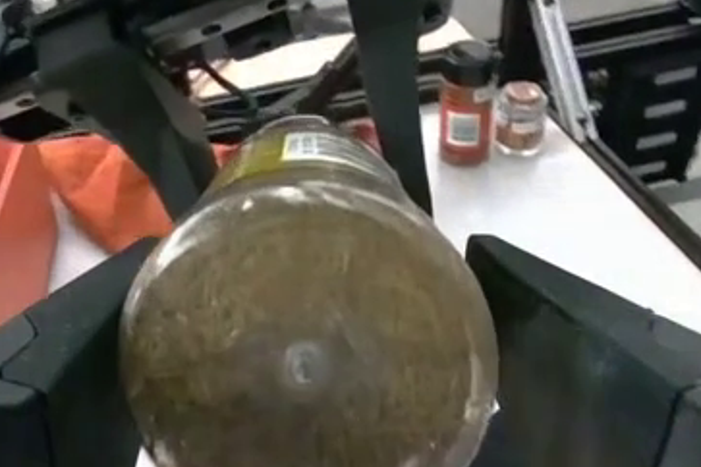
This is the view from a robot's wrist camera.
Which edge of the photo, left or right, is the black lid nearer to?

Right

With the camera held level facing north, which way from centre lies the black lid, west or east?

East

